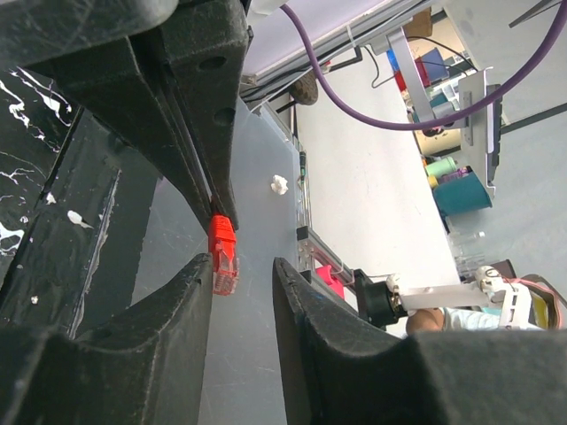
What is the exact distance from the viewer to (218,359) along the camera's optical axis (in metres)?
0.481

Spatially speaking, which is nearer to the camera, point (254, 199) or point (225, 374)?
point (225, 374)

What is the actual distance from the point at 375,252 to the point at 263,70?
6.035ft

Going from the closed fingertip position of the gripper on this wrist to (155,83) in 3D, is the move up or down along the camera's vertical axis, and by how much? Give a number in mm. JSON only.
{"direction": "up", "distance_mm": 57}

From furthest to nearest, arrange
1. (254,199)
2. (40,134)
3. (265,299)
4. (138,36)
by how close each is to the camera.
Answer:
(254,199) > (265,299) > (40,134) > (138,36)

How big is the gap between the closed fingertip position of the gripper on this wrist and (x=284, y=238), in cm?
62.8

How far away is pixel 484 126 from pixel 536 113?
253.3 centimetres

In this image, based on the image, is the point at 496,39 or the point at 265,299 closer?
the point at 265,299

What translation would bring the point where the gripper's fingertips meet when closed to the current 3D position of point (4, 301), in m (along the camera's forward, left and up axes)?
(0.131, 0.203, -0.051)

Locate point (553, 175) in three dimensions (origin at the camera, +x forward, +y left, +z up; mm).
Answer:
(2549, -1681, 230)

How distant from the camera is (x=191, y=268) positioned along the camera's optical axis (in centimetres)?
12.1

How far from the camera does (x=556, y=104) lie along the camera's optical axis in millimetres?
2658

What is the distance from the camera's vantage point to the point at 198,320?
0.320 ft

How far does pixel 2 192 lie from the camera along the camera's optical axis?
0.986 ft

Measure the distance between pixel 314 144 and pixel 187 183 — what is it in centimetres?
299.6

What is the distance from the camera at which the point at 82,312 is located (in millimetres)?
331

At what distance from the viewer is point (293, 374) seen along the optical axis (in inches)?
2.94

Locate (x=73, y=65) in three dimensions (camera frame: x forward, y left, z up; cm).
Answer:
(9.0, 5.2, 3.7)

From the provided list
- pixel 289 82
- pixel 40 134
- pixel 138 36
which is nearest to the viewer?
pixel 138 36

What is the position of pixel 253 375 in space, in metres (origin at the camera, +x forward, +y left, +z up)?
(0.539, 0.043, -0.232)

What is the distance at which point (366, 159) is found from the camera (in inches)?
110.41

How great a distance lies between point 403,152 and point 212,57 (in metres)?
2.775

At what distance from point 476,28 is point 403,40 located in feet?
10.011

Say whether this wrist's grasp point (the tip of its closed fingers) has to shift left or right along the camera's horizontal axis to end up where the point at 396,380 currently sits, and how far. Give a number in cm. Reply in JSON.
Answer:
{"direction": "right", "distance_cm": 2.7}

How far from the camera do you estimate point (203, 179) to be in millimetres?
162

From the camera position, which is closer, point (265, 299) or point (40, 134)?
point (40, 134)

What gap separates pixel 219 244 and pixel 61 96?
345 millimetres
